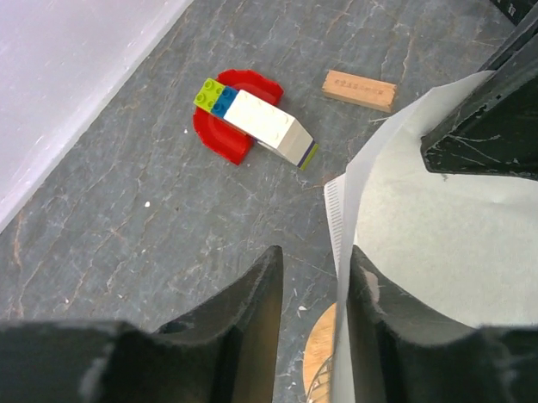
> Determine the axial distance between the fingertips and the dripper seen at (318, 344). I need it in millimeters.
About 13 millimeters.
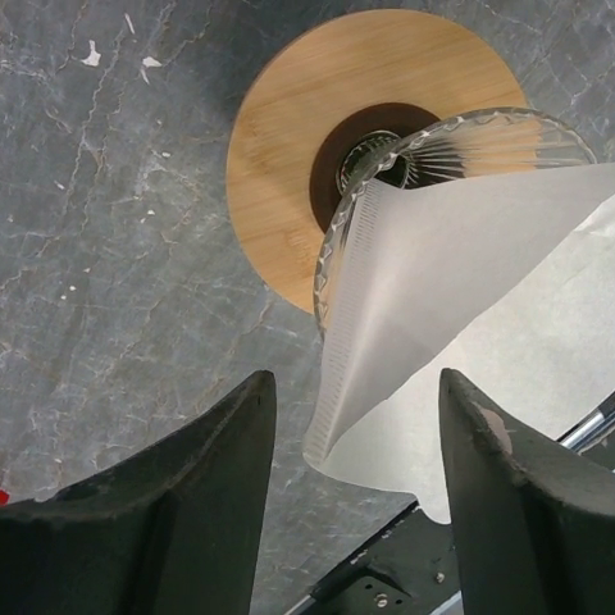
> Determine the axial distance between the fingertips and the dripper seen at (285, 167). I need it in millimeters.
About 84 millimeters.
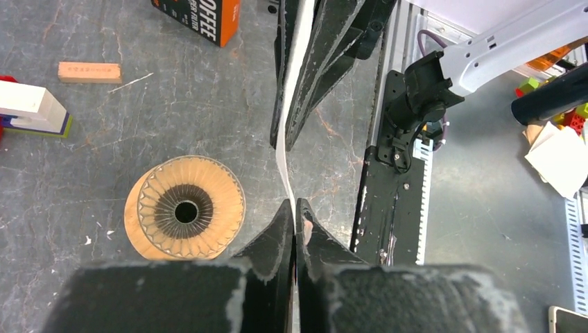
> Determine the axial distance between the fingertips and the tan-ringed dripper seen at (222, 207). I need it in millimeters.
About 101 millimeters.
